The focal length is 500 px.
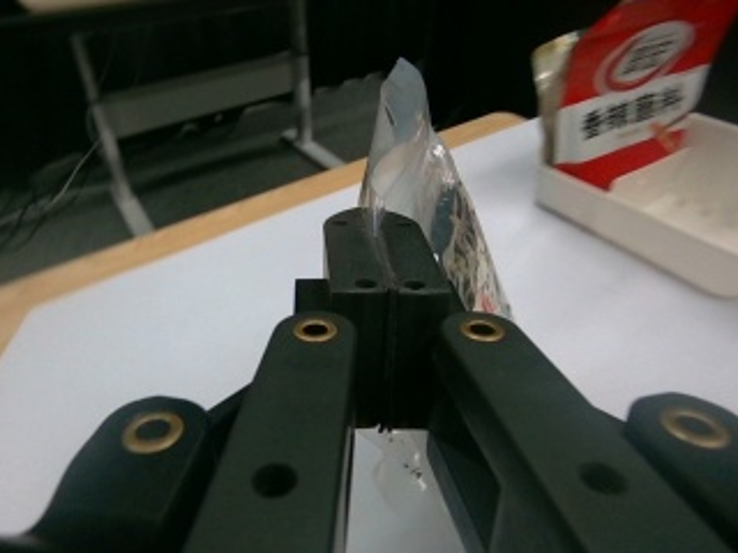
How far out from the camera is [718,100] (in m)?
0.889

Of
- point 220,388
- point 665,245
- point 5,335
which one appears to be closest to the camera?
point 220,388

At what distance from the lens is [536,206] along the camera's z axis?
56.4cm

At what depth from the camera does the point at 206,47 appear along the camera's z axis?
1973 mm

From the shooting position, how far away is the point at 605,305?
1.455 feet

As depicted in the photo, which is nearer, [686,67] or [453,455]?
[453,455]

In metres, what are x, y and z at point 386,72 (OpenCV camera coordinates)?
(0.092, -1.130, 2.782)

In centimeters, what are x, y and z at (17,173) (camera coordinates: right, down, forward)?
(-132.4, -38.7, 178.7)

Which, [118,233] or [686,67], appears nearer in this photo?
[686,67]

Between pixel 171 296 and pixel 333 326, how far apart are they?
389 mm

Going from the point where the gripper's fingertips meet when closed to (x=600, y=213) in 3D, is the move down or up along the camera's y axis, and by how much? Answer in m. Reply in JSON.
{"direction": "up", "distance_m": 0.057}

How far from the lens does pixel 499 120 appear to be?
0.779 m

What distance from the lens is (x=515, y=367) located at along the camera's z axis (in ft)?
0.232

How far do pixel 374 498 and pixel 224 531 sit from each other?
0.272 metres

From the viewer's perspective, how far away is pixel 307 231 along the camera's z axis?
0.512m

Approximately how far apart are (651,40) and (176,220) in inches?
59.90

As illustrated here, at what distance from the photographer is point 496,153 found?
66.3cm

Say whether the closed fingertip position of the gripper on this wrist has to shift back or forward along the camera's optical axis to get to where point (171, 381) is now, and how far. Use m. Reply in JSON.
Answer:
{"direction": "forward", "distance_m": 0.252}

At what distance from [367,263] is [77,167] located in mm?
2151

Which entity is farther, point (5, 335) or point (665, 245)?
point (665, 245)

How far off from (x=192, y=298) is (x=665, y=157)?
19.37 inches

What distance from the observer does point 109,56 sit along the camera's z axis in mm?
1724

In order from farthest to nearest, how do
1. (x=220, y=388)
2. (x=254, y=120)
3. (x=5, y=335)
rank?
1. (x=254, y=120)
2. (x=5, y=335)
3. (x=220, y=388)

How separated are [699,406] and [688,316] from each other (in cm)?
43.7

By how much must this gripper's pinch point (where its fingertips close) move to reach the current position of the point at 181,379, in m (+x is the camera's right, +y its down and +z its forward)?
(-0.136, 0.081, 0.254)

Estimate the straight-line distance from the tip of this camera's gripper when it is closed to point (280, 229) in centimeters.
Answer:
41.9

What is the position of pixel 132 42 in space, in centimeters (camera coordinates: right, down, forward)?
(-86.6, -85.8, 176.8)
